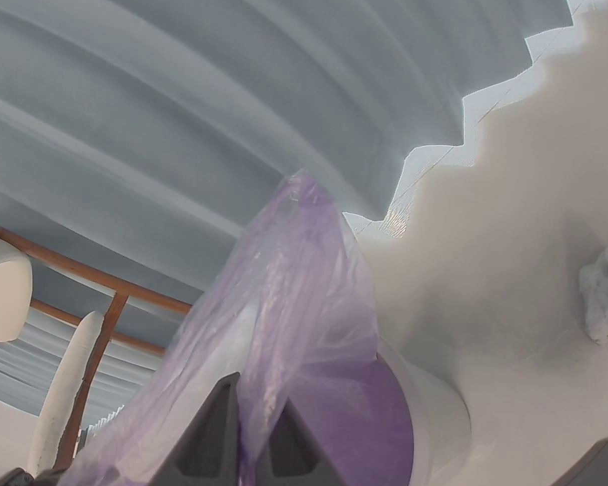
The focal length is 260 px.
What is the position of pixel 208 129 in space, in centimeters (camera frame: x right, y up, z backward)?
(-16.4, 20.5, -41.9)

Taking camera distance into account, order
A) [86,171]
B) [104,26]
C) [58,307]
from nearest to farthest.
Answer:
1. [104,26]
2. [86,171]
3. [58,307]

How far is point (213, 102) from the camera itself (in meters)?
0.366

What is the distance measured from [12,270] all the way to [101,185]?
0.924 ft

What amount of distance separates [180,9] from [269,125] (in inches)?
8.52

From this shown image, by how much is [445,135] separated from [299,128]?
0.293 metres

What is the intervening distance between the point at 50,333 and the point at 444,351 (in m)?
1.099

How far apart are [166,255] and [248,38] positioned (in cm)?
44.1

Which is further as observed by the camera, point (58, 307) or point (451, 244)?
point (58, 307)

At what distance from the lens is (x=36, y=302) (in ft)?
1.515

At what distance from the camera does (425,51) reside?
0.355 metres

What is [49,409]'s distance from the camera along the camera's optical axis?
0.221 meters

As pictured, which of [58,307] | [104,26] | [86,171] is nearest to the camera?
[104,26]

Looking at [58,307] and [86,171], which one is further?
[58,307]

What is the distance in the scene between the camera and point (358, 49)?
14.01 inches

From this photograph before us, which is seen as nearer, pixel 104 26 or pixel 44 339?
pixel 104 26

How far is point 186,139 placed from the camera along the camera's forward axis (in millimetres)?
399

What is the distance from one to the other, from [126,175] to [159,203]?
101 millimetres

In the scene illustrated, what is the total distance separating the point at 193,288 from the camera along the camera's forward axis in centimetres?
56.0

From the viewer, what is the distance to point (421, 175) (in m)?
0.482

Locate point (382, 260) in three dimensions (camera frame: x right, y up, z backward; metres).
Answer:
(0.150, -0.033, -0.493)

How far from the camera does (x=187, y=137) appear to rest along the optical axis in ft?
1.311

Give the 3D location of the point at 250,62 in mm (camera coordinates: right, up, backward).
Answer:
(-68, 267, -328)
